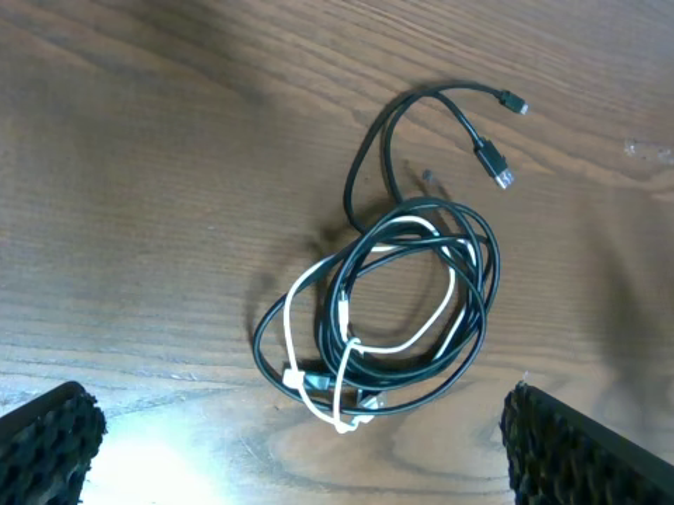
- Estimate the left/right move needed to align the gripper with the black USB plug seen at [492, 160]. (Unit: meters) Just the number. Count right as positive.
= 0.153
- What is the distance between the camera and the black USB plug seen at [492, 160] in meters? Just the number.
= 0.365
